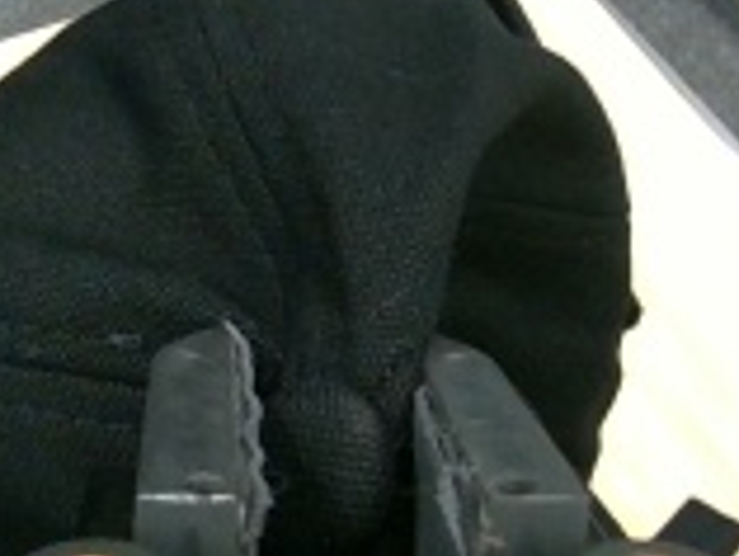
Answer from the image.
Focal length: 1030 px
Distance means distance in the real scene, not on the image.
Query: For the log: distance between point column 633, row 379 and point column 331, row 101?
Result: about 16.0 inches
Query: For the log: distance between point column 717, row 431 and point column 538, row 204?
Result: about 14.5 inches
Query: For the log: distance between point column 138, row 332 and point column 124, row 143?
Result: about 1.1 inches
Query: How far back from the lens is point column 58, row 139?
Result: about 5.1 inches
